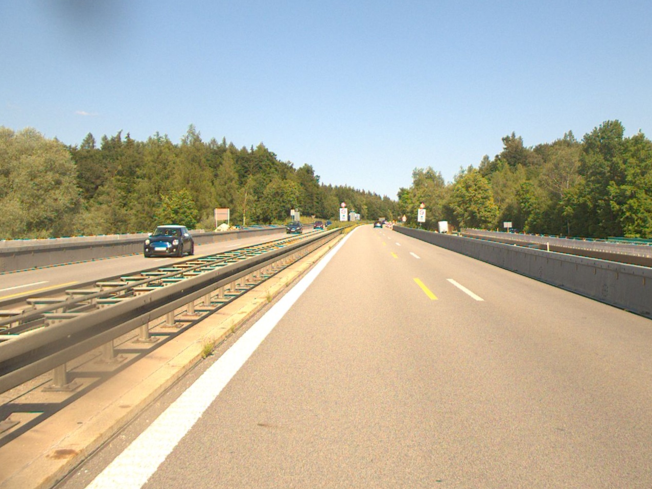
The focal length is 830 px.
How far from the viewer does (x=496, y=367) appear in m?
8.50

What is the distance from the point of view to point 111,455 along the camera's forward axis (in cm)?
534

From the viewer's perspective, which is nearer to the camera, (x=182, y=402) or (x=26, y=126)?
(x=182, y=402)

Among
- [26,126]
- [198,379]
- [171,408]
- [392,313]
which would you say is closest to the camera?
[171,408]

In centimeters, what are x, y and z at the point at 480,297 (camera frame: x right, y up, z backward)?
(306, -101, -1617)

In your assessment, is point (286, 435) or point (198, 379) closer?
point (286, 435)

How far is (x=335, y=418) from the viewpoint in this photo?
20.6 ft

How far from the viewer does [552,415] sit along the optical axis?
6.46m

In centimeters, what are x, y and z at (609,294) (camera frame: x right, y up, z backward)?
(557, -94, -1593)

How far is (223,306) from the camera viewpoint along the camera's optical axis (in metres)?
13.4

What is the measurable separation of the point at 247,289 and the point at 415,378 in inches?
350

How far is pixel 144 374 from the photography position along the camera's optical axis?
7540mm

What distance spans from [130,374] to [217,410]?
1306 millimetres

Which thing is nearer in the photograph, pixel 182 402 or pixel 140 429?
pixel 140 429

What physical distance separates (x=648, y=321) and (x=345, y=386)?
22.6 feet

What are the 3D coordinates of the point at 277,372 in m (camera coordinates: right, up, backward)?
(-0.47, -1.18, -8.15)

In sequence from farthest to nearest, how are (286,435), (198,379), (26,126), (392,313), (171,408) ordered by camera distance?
(26,126) → (392,313) → (198,379) → (171,408) → (286,435)

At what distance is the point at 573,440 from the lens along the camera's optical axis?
18.7 ft

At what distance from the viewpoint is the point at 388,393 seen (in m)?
7.18

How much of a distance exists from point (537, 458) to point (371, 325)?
6.60 meters

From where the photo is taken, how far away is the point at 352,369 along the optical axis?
8.34 metres

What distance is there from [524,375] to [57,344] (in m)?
4.36

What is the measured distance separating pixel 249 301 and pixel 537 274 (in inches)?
443
